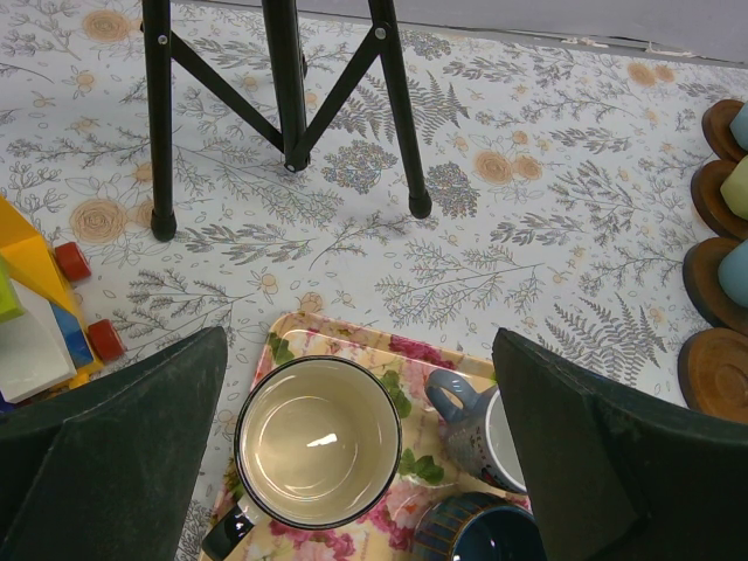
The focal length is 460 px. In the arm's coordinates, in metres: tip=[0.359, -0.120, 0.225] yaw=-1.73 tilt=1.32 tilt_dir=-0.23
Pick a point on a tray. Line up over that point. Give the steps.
Tray: pixel (380, 537)
Where the gripper would land: (292, 423)
Error right in the image ~ 0.065 m
Error up in the image ~ -0.073 m
Image right, in the arm's axes = (cos(yaw), sin(yaw)) = (cos(-1.73), sin(-1.73)) = (-0.159, -0.987)
Image up, in the arm's axes = (-sin(yaw), cos(yaw)) = (0.987, -0.159)
Move = error right * image right + error up * image up = 0.065 * (-0.159, -0.987) + (-0.073) * (0.987, -0.159) = (-0.082, -0.053) m
Target = tip + move = (0.359, -0.120) + (-0.082, -0.053) = (0.277, -0.173) m
Length of the move = sqrt((-0.082)**2 + (-0.053)**2) = 0.098 m
Lined up to begin with (within 0.02 m)? 0.098 >= 0.02, so no
